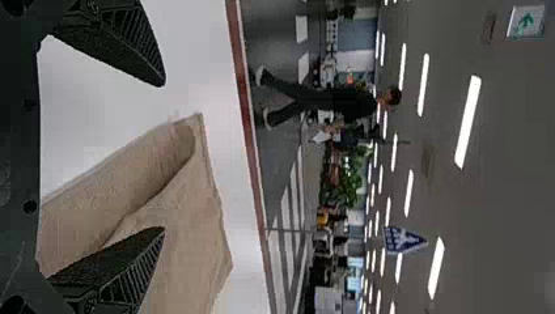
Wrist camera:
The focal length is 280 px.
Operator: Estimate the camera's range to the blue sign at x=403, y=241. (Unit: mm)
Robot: Approximately 3260 mm.
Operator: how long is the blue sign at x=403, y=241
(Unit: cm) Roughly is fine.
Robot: Approximately 50 cm.
